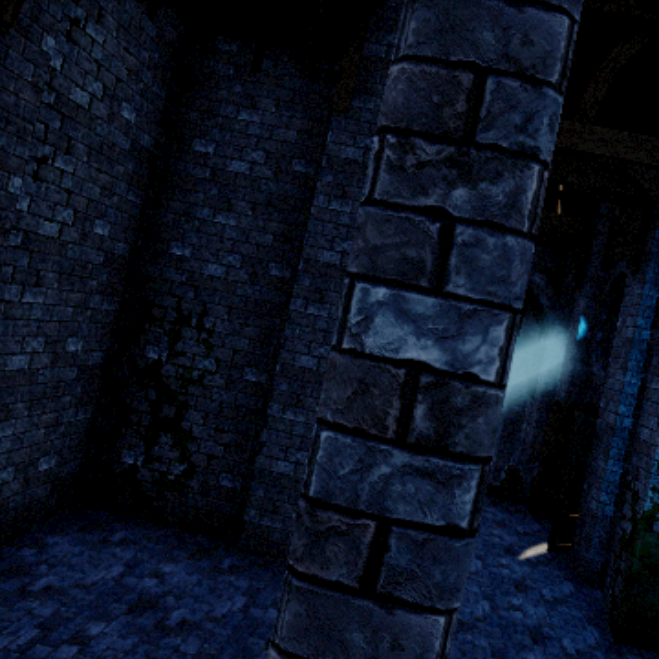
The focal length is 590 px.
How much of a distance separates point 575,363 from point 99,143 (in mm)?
10471

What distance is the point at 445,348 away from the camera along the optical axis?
1517 mm

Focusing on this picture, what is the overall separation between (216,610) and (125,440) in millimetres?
3198

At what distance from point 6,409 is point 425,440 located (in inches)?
270

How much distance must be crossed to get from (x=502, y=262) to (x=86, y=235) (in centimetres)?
728

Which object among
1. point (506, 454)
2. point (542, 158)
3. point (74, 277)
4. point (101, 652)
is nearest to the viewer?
point (542, 158)

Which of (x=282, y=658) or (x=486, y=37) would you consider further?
(x=282, y=658)

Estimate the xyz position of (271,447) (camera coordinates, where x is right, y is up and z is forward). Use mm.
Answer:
(-740, -1627, 8323)

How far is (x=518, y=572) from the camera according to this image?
9.32 meters

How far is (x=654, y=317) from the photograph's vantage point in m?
9.06

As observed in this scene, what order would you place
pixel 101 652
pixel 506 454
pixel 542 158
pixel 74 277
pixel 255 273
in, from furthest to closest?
pixel 506 454 → pixel 255 273 → pixel 74 277 → pixel 101 652 → pixel 542 158

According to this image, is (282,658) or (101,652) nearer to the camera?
(282,658)

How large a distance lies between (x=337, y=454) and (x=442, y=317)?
457mm

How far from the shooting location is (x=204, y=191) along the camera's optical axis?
8.87 metres

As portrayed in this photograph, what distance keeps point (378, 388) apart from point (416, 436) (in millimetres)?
160

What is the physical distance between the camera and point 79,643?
5849 millimetres

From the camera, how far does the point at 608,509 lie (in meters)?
9.20

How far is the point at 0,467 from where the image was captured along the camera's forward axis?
7.34 metres

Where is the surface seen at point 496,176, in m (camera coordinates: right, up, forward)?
(0.45, 0.41, 1.50)

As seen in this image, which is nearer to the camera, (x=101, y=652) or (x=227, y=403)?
(x=101, y=652)

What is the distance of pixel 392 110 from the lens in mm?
1567

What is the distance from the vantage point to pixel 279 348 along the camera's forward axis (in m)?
8.62

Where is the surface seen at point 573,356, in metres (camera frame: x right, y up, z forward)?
(5.70, -0.62, 12.96)
